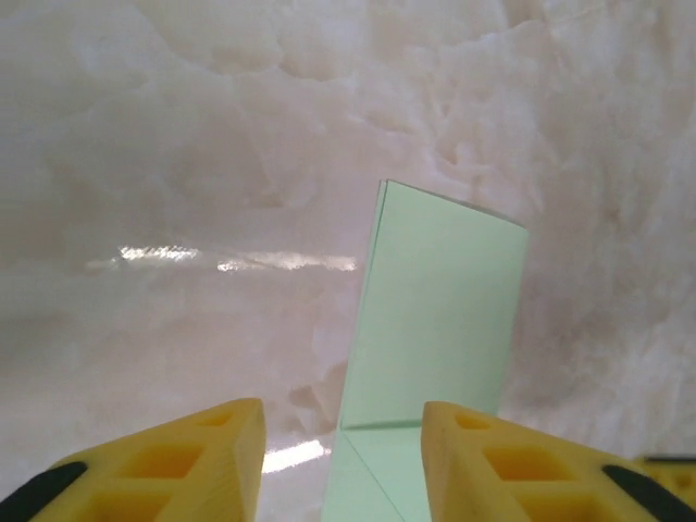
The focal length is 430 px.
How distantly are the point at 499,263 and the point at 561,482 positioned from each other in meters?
0.16

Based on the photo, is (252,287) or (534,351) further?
(534,351)

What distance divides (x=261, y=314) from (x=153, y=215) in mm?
46

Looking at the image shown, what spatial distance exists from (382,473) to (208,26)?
175 mm

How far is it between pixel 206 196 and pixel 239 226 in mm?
14

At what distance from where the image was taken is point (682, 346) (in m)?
0.35

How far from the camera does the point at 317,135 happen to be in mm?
147

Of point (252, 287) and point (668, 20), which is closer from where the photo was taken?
point (252, 287)

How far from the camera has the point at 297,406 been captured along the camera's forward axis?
0.15 metres

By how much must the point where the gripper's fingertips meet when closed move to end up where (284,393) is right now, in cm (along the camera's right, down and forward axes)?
(-2.1, 1.1, 5.5)

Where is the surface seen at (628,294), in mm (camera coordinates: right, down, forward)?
(196, 20, 289)

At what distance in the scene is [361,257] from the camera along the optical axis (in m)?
0.16

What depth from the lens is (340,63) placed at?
0.15 m

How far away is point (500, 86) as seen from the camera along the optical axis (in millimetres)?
198

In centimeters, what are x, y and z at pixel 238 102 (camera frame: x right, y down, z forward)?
(-3.1, -5.0, 13.1)

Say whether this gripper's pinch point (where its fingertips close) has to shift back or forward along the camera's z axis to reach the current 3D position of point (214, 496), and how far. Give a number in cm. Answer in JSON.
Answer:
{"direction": "back", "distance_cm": 3.2}

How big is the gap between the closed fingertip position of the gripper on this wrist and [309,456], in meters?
0.07

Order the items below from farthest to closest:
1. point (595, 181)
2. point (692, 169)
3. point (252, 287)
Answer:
point (692, 169) → point (595, 181) → point (252, 287)

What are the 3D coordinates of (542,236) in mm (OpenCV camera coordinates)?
(107, -15, 226)

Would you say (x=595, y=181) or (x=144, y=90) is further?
(x=595, y=181)

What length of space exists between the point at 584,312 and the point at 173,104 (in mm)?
250

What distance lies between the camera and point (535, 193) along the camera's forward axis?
0.721ft

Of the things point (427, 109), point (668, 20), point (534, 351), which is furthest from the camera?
point (668, 20)

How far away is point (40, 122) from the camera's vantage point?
0.10 metres

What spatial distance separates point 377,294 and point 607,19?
221 mm

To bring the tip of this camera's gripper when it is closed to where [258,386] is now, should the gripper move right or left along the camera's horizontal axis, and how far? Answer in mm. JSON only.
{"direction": "left", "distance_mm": 29}

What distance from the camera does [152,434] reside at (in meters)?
0.07
